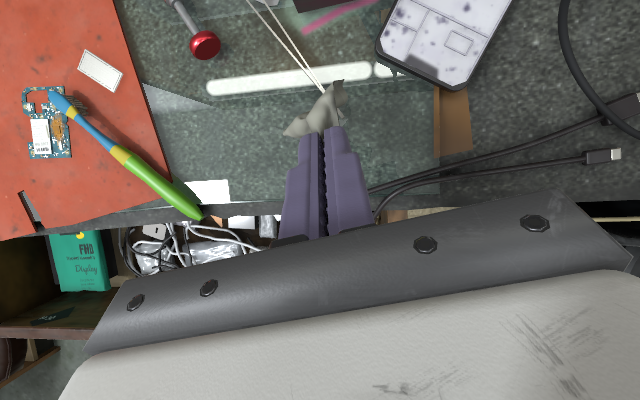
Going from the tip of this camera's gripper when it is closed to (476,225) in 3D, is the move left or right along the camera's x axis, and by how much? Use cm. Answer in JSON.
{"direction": "right", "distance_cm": 2.9}

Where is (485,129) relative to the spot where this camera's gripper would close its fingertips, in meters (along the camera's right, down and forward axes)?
(0.118, -0.023, 0.057)

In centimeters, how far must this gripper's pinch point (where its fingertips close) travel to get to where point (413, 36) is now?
11.1

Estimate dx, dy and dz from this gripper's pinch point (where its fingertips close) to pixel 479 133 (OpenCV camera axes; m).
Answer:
(0.114, -0.021, 0.058)

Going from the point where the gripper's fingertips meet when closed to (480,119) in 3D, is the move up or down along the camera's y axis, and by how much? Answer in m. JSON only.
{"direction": "up", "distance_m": 0.031}

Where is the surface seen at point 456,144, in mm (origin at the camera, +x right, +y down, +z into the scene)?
(102, -41, 212)

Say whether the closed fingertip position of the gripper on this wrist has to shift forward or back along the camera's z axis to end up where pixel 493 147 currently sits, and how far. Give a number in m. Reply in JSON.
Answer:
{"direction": "forward", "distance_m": 0.059}

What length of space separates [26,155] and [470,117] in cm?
38.4

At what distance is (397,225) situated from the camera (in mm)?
65

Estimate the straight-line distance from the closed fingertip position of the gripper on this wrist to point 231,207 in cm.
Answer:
13.0

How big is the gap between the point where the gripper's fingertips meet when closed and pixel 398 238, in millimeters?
96

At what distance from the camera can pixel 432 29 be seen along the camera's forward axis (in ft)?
0.627

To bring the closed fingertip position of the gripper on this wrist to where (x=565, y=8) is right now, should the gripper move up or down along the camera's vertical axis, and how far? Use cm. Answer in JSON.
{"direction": "up", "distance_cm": 7.7}

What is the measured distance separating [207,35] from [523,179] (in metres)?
0.252

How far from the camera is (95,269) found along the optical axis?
406mm

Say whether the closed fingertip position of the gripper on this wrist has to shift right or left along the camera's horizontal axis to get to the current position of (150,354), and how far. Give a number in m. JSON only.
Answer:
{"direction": "left", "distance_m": 0.038}

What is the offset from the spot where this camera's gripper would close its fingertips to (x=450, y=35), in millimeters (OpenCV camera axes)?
(85, -82, 41)

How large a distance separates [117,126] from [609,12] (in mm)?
372

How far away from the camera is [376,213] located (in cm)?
22.4

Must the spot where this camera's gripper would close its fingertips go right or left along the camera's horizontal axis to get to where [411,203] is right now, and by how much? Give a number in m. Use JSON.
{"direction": "right", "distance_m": 0.069}
